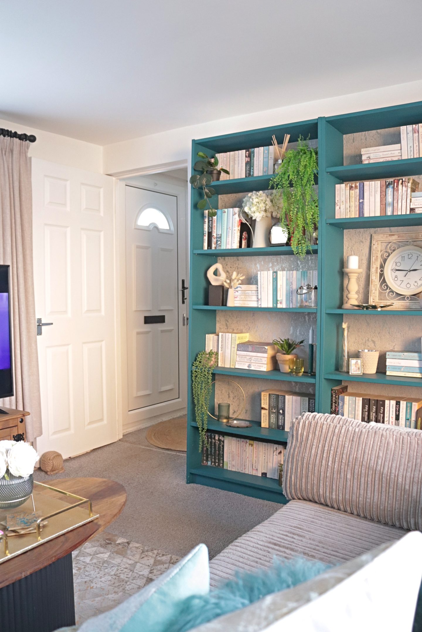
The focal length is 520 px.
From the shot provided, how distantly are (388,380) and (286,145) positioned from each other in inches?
63.5

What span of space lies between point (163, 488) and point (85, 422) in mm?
1066

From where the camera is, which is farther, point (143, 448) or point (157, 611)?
point (143, 448)

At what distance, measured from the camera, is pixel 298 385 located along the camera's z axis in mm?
3459

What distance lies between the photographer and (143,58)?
9.00 feet

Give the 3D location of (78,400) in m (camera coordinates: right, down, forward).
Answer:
(-1.06, 0.68, 4.12)

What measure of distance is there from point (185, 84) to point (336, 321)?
1.70 metres

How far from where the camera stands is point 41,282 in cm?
385

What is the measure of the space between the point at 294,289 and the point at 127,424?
7.79 feet

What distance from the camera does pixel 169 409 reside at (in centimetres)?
537

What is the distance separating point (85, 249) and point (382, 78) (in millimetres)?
2473

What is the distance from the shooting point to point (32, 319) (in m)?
3.63

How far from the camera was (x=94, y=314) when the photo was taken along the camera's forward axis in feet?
14.0

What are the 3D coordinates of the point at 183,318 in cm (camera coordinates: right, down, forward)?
(-29, 2, 547)

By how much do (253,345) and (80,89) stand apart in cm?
194

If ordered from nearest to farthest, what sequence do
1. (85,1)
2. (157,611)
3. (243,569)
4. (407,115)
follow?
(157,611) < (243,569) < (85,1) < (407,115)

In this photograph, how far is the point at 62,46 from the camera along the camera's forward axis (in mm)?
2600

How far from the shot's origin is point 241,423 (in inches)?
137

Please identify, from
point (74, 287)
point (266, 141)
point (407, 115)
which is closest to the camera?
point (407, 115)

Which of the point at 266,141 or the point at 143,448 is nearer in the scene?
the point at 266,141

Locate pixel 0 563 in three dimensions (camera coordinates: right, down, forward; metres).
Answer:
(-0.63, 0.74, 1.55)

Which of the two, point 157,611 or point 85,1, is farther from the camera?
point 85,1

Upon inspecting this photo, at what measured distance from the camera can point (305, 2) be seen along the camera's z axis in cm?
220
